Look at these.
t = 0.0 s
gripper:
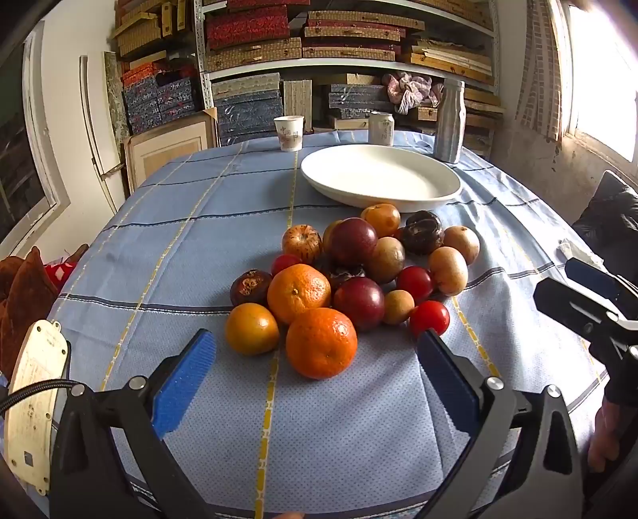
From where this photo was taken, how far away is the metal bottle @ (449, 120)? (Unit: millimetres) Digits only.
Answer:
433
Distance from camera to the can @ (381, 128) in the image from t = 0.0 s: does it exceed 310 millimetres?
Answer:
Yes
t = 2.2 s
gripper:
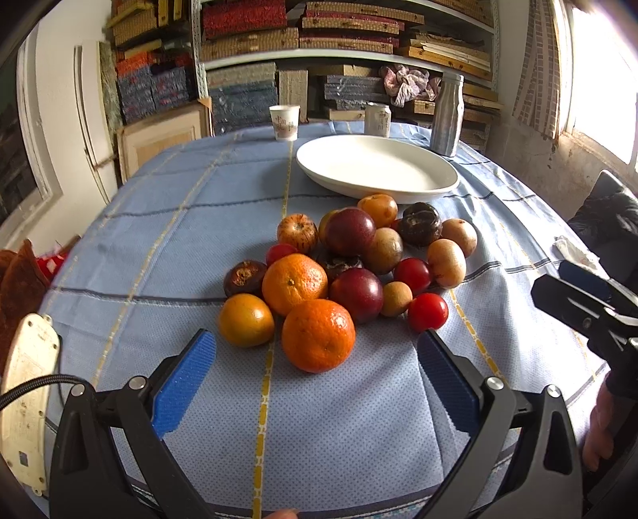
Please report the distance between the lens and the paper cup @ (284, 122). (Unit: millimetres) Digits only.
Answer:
496
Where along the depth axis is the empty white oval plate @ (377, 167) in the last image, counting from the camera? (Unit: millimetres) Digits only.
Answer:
381
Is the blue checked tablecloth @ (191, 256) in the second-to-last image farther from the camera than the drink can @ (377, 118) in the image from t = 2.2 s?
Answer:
No
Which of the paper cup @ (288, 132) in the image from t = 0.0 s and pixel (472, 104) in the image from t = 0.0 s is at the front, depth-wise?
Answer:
paper cup @ (288, 132) in the image from t = 0.0 s
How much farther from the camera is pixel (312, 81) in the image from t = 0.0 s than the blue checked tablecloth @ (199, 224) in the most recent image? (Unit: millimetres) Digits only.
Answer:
956
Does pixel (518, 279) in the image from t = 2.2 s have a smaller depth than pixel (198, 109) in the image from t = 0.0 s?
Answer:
Yes
